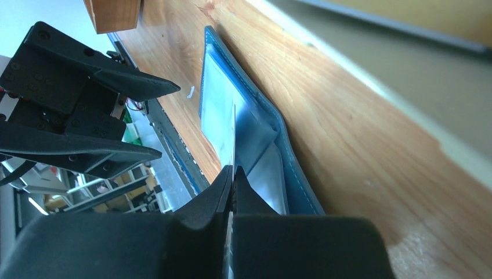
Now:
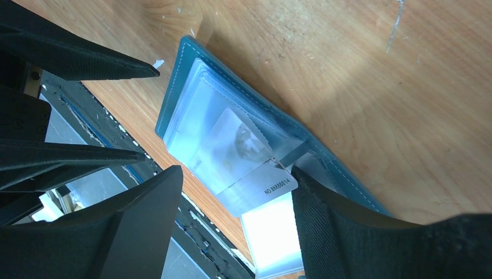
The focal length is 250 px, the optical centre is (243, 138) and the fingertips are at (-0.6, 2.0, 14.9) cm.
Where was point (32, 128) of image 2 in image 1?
[112, 137]
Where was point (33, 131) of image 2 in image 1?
[112, 136]
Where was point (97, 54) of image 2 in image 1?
[138, 77]
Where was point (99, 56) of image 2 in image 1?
[139, 78]
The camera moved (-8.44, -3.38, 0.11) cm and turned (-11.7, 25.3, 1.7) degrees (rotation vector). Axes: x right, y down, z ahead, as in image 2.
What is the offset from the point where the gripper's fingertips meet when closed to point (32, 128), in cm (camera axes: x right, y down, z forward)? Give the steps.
In image 1: (112, 137)
Lens distortion: small
Without the rotation = (112, 137) rotated by (11.7, -25.3, -1.7) degrees = (-97, 79)
Shift in x = -97 - 32 = -129 px
Pixels from centre = -97 - 243 = -340 px
Depth = (focal length * move right - pixels from centre * move ahead) / shift = (250 * (-8.44) - (-340) * 0.11) / (-129) = (-2110 - (-37.4)) / (-129) = -2072.6 / (-129) = 16.1 cm
Right of the camera ~ -13.8 cm
Down from the camera ~ -0.6 cm
Offset = (right, down, depth) - fingertips = (-13.8, -0.6, 16.1) - (-0.6, 2.0, 14.9) = (-13.2, -2.6, 1.2) cm
Would the fingertips close on that exact spot? no
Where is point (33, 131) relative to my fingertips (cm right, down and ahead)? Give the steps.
In image 1: (112, 136)
Lens distortion: small
Without the rotation = (112, 136) rotated by (11.7, -25.3, -1.7) degrees = (-97, 78)
Shift in x = -97 - 33 = -130 px
Pixels from centre = -97 - 243 = -340 px
Depth = (focal length * move right - pixels from centre * move ahead) / shift = (250 * (-8.44) - (-340) * 0.11) / (-130) = (-2110 - (-37.4)) / (-130) = -2072.6 / (-130) = 15.9 cm
Right of the camera ~ -13.5 cm
Down from the camera ~ -0.5 cm
Offset = (right, down, depth) - fingertips = (-13.5, -0.5, 15.9) - (-0.6, 2.0, 14.9) = (-12.9, -2.5, 1.0) cm
Would the fingertips close on that exact spot? no
